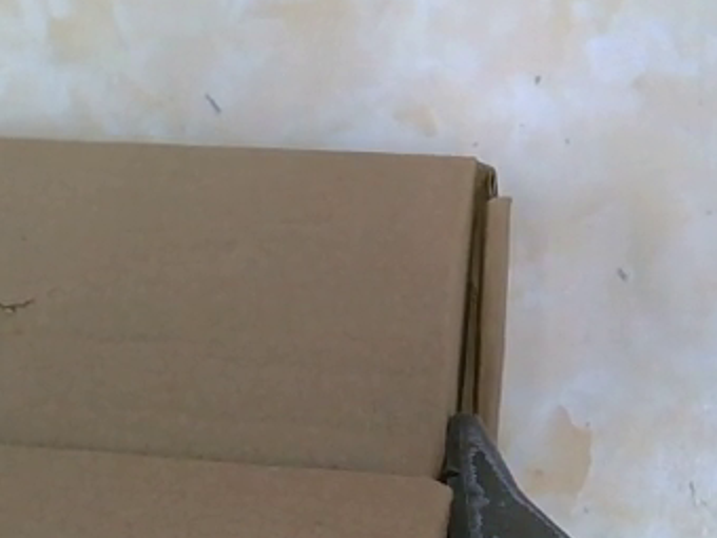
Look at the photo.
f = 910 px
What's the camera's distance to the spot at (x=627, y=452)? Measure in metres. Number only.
0.211

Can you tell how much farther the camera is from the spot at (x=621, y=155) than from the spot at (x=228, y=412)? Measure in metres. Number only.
0.089

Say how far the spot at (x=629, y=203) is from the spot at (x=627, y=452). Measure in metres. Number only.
0.061

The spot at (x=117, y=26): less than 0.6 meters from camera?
yes

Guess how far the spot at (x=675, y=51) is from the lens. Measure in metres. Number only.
0.226

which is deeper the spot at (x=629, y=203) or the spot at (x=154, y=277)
spot at (x=629, y=203)

